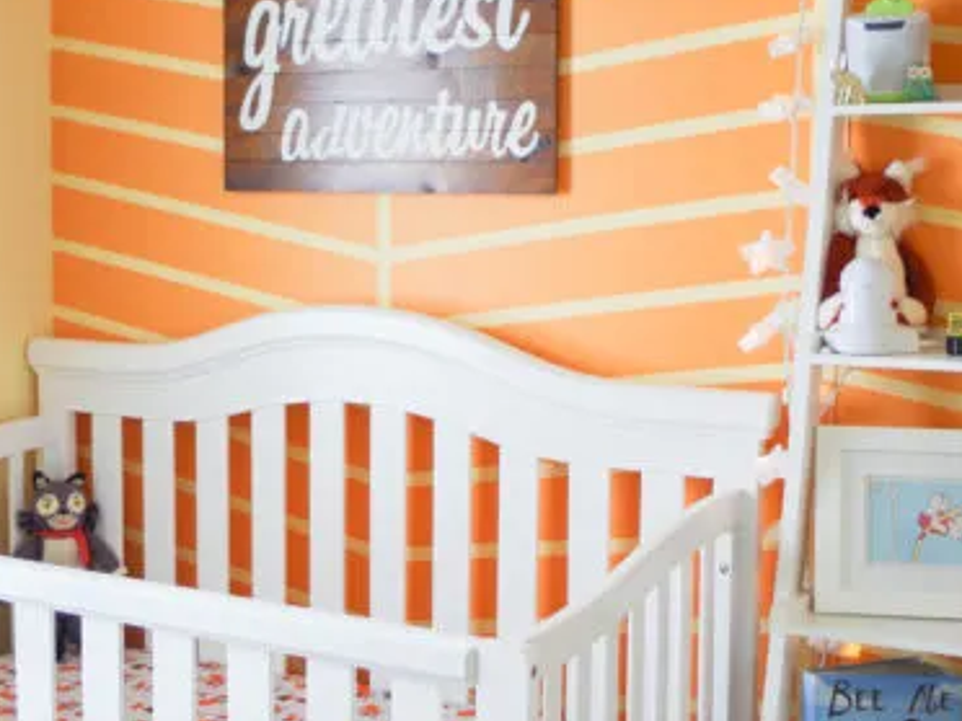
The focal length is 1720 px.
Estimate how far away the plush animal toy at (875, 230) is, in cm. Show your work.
Endpoints: (919, 158), (919, 332)
Real size ≈ 23.0 cm
Apparent size = 332 − 158 = 174 px
Distance = focal length × real size ÷ apparent size = 1720 × 23.0 ÷ 174 = 227.4 cm
